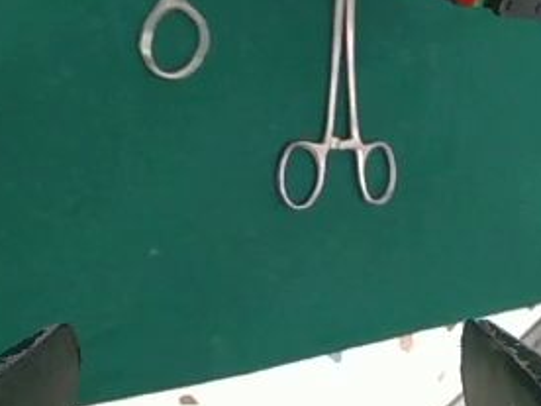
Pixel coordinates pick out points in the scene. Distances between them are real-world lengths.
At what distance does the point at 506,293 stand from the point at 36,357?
35.9cm

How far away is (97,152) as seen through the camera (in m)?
0.26

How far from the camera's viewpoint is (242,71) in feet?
0.97

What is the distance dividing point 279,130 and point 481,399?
194mm

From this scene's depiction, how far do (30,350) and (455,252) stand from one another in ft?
1.00

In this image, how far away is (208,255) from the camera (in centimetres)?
29.1

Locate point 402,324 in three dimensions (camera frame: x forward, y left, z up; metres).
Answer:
(0.374, -0.066, -0.060)

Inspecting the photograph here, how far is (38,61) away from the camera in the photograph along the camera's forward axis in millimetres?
241

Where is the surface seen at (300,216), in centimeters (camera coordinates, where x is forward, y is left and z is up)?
(32.1, -1.3, -0.6)

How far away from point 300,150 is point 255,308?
0.222ft

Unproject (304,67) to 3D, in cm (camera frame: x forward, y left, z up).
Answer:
(31.6, -1.4, 5.6)

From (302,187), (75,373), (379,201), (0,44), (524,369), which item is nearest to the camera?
(524,369)

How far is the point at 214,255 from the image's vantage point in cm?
29.3

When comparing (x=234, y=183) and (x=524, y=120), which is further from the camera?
(x=524, y=120)

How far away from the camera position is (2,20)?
0.765ft

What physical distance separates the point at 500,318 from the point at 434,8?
18.3 cm

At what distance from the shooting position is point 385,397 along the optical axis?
37.3cm

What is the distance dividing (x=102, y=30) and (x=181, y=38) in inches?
1.22

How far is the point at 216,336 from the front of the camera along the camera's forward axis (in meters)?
0.30

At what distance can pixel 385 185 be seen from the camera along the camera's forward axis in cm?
35.7

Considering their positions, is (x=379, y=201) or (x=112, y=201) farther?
(x=379, y=201)

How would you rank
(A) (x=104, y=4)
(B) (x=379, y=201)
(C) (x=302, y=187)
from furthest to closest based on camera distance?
1. (B) (x=379, y=201)
2. (C) (x=302, y=187)
3. (A) (x=104, y=4)
